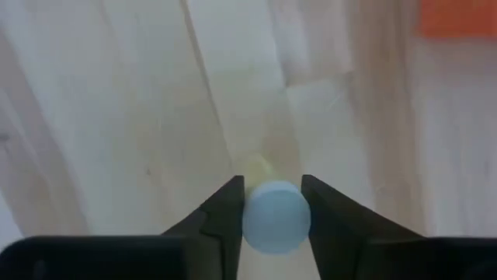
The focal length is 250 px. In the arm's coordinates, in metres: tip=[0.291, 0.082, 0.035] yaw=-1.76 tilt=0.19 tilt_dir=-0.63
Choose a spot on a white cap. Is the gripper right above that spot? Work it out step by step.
White cap: pixel (276, 216)
Spot straight below the gripper: (273, 183)
Gap right in the image ~ -0.002 m
Gap up in the image ~ -0.004 m
Image right, in the arm's axes = (cos(yaw), sin(yaw)) = (cos(-1.76), sin(-1.76)) = (-0.188, -0.982)
Image up, in the arm's axes = (-sin(yaw), cos(yaw)) = (0.982, -0.188)
Move = gap right * image right + gap up * image up = -0.002 * (-0.188, -0.982) + (-0.004) * (0.982, -0.188) = (-0.004, 0.003) m
Goal = tip + move = (0.291, 0.082) + (-0.004, 0.003) = (0.287, 0.085) m
Length of the move = sqrt((-0.004)**2 + 0.003**2) = 0.005 m
Lined up (within 0.02 m)? 0.005 < 0.02, so yes
